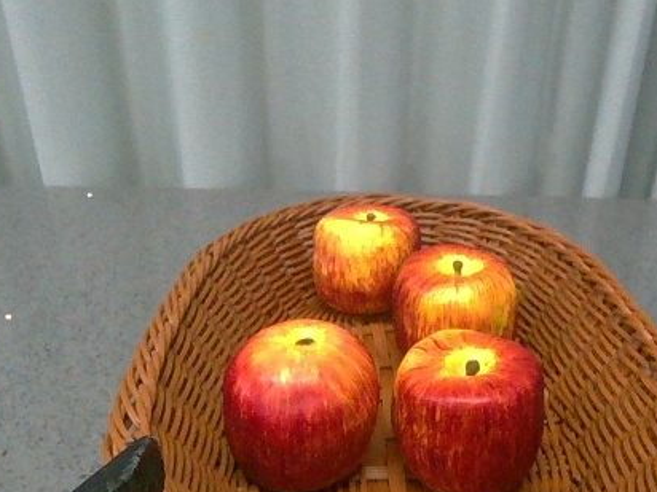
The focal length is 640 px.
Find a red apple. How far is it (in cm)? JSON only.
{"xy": [364, 244], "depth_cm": 37.8}
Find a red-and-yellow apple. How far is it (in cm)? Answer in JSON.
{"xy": [448, 287], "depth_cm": 32.3}
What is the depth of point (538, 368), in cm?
26.7
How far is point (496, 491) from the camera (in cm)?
26.5
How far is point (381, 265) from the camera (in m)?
0.379
